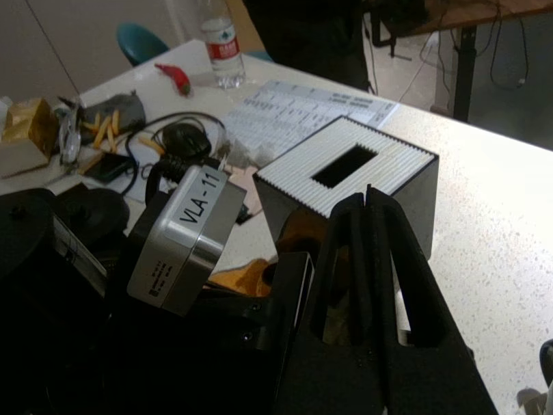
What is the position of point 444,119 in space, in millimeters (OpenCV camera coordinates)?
(285, -150, 722)

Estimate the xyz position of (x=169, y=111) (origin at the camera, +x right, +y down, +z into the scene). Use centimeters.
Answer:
(-21.3, -19.2, 92.4)

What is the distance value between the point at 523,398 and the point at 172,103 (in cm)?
81.9

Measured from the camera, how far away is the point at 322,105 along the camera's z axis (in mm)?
833

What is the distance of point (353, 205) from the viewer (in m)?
0.118

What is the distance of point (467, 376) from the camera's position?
7.1 centimetres

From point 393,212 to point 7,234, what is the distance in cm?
15.9

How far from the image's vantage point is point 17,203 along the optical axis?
203 millimetres

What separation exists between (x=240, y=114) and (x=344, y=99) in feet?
0.663

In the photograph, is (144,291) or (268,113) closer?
(144,291)

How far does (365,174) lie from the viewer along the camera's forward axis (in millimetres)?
425

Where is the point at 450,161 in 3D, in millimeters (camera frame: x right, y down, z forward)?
(262, -71, 641)

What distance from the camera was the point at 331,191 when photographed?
0.418m

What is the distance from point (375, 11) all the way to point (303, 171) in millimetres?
819

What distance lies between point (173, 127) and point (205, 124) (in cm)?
6.7

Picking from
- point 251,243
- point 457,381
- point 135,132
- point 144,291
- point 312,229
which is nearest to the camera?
point 457,381

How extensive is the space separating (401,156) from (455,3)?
0.831m

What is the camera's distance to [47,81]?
2.091 meters

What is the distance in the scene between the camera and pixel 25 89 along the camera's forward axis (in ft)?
6.768

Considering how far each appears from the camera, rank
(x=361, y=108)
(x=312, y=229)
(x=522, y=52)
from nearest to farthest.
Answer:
1. (x=312, y=229)
2. (x=361, y=108)
3. (x=522, y=52)

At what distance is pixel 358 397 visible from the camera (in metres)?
0.071

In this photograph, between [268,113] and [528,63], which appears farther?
[528,63]

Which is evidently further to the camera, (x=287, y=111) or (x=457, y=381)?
(x=287, y=111)
